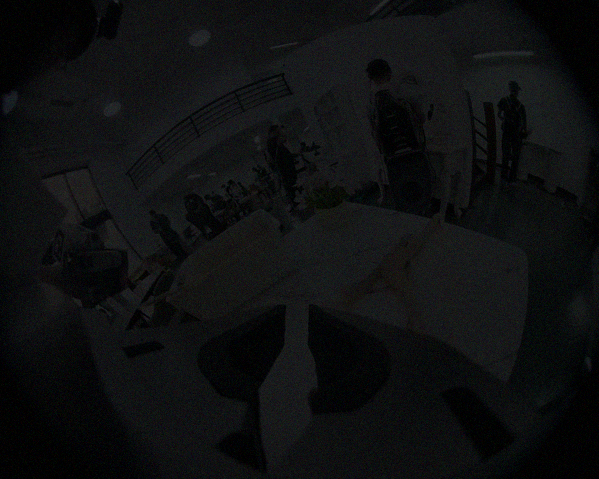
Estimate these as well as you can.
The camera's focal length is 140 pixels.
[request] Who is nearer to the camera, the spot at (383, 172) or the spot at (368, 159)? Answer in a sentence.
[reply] Of the spot at (383, 172) and the spot at (368, 159), the shallower in depth is the spot at (383, 172).
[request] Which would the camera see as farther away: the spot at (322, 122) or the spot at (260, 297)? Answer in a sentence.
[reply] Out of the spot at (322, 122) and the spot at (260, 297), the one further from the camera is the spot at (322, 122).
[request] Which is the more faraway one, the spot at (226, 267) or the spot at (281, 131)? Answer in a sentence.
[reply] Given the spot at (226, 267) and the spot at (281, 131), the farther one from the lens is the spot at (281, 131).
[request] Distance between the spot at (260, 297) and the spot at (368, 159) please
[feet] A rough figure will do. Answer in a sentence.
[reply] Going straight from the spot at (260, 297) to the spot at (368, 159) covers 9 ft.
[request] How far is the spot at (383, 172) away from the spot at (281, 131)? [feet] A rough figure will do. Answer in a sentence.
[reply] Measured point to point, the spot at (383, 172) and the spot at (281, 131) are 6 ft apart.
